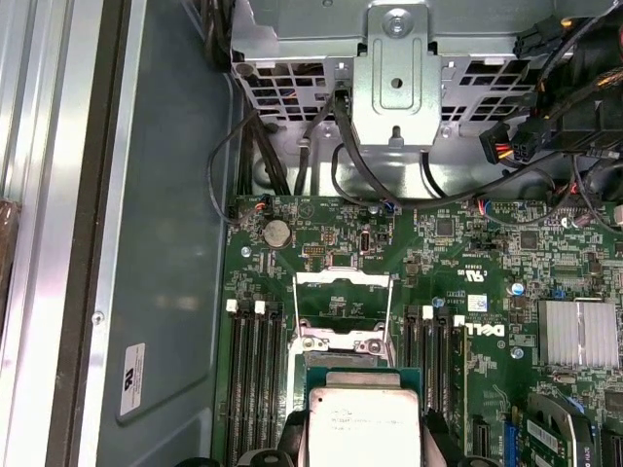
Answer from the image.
Who is nearer to the camera, the surface at (343,416) or the surface at (242,67)?
surface at (343,416)
In this picture, how far from the camera is the metal drive cage near (394,73)? I need it in inches. A rough figure will do. Digits only.
7
Camera distance of the surface at (244,32)? I need it in inches. A rough figure will do. Digits only.
7
Find the distance between the surface at (48,235) and the camera. I need it in inches. A rough figure will do. Digits only.
10
Guess how far the surface at (358,80) is from the lens. I need it in inches. A rough figure will do. Digits only.
7
